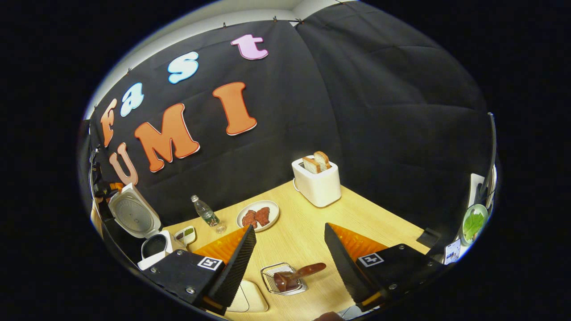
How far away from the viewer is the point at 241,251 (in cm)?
9.2

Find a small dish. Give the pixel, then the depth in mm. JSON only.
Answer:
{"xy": [185, 234], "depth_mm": 521}

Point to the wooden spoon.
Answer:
[299,273]

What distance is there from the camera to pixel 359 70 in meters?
0.489

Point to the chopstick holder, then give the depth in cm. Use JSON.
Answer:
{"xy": [281, 269], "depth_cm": 29.1}

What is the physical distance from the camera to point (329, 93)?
716 mm

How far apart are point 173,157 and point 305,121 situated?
76.2 cm

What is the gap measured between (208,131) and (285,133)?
400 mm

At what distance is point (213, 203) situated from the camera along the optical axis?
0.718 meters

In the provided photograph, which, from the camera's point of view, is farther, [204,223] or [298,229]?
[204,223]

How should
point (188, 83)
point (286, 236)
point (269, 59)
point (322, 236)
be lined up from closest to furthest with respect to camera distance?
point (322, 236) → point (286, 236) → point (188, 83) → point (269, 59)

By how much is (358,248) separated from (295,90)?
0.806 metres

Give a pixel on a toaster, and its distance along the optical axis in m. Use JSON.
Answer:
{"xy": [317, 185], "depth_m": 0.462}

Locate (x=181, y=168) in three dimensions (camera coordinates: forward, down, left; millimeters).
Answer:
(607, 26, 561)

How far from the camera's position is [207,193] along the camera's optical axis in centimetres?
69.2

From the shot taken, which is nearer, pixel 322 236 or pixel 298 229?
pixel 322 236

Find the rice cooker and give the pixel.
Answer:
[147, 236]

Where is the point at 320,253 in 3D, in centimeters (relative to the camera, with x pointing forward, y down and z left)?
(32.2, 28.8, -9.3)

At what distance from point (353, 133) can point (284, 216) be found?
1.954 feet

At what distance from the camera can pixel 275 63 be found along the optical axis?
602 millimetres

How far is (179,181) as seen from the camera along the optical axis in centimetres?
61.3

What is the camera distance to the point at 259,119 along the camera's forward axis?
0.677 m

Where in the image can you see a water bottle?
(205, 214)
